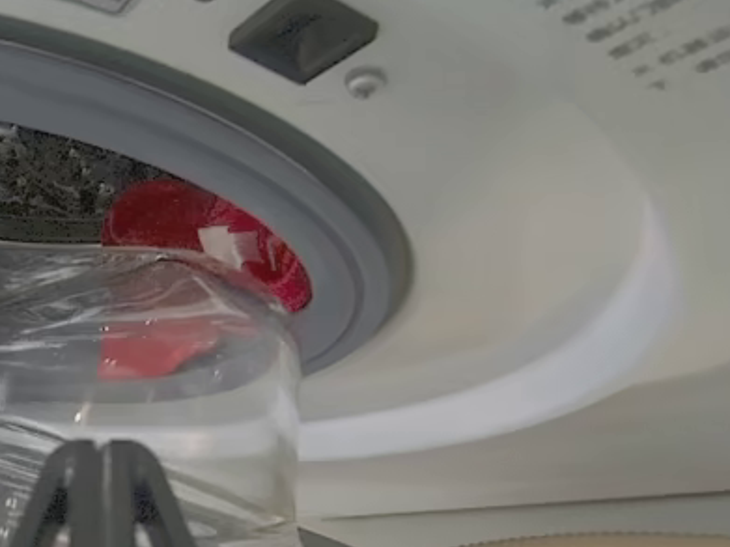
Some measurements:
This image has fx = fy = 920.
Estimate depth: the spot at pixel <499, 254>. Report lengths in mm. Roughly 262mm.
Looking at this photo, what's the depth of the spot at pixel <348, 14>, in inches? Roughly 7.2in.
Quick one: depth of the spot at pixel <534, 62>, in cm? Roughly 17.3cm.
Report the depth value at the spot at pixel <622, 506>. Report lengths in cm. Roughly 41.5cm.
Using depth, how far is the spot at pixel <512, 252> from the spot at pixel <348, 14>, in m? Roughly 0.096m.
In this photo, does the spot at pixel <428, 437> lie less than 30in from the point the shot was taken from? Yes.
